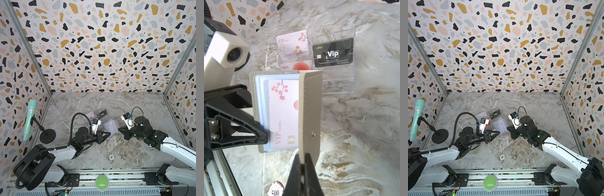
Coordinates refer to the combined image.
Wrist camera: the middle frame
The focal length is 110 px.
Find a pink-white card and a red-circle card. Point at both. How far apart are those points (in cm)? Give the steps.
Pink-white card: pixel (292, 44), depth: about 29.5 cm
Red-circle card: pixel (297, 65), depth: about 29.5 cm
Difference across the image: about 5.7 cm
Depth difference = 29.5 - 29.5 = 0.0 cm
Distance = sqrt(difference across the image^2 + depth difference^2) = sqrt(5.7^2 + 0.0^2) = 5.7 cm
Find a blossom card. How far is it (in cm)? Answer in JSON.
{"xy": [283, 112], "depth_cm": 13.1}
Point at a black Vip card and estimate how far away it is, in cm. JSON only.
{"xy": [334, 52], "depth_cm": 26.6}
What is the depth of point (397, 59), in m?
0.29
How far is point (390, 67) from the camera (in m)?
0.29
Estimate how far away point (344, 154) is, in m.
0.24
